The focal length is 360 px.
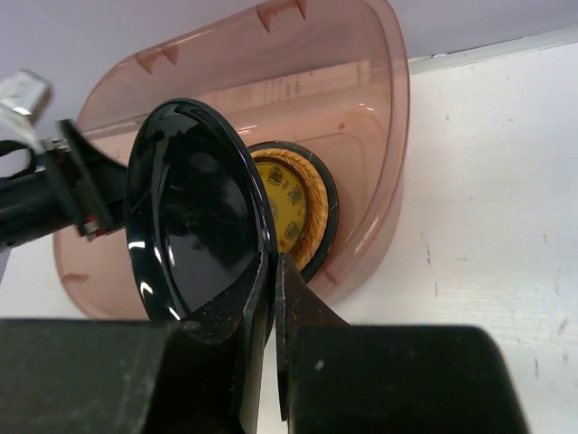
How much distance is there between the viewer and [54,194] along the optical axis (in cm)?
30.2

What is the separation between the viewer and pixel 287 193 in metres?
0.422

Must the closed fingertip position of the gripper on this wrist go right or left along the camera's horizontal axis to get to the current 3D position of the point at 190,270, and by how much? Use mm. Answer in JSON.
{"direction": "left", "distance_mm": 55}

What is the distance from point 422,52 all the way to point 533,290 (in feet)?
1.004

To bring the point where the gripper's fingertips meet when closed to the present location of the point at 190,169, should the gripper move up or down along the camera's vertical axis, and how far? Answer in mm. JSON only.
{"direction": "up", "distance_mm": 47}

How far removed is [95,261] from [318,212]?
263 millimetres

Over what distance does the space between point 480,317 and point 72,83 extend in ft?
2.220

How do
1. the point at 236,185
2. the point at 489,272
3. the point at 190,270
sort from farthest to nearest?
the point at 489,272 → the point at 190,270 → the point at 236,185

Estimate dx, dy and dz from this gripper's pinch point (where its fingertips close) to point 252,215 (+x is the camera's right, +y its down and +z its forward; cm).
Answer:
(-1.2, -2.0, 2.6)

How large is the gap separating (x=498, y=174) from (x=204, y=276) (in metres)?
0.318

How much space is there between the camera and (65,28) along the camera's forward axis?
46.2 centimetres

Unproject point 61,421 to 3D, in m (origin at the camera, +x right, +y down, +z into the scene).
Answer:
(-0.019, 0.016, 0.029)

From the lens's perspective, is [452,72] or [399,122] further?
[452,72]

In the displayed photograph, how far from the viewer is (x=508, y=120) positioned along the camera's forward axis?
14.69 inches

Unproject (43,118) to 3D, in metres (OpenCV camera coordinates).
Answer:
(-0.497, -0.209, 0.707)

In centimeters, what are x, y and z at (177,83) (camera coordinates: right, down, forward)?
(-15.3, -19.0, 48.1)

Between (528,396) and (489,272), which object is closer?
(528,396)

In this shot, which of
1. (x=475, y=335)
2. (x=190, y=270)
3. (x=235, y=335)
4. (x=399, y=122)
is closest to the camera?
(x=475, y=335)

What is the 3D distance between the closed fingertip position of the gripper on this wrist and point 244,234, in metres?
0.039

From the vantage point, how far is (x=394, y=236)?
1.287 ft

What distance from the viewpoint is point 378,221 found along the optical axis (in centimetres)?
24.7

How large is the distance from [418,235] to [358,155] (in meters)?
0.126

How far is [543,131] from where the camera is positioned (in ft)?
1.165

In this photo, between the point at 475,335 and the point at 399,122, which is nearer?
the point at 475,335

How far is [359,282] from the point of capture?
0.393 metres

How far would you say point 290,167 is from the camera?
0.421 m

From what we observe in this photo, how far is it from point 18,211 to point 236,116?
0.337 metres
